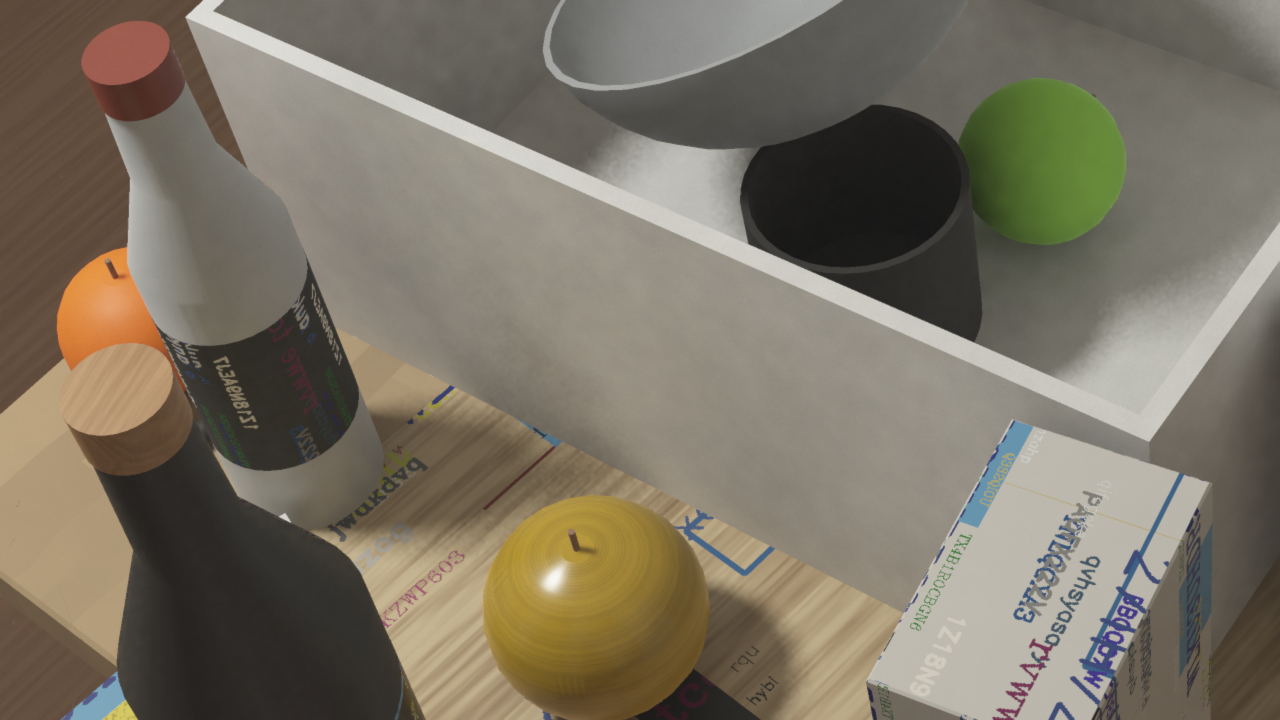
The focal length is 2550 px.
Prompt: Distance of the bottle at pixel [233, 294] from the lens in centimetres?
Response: 89.0

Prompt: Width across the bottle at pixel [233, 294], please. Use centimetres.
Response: 5.9

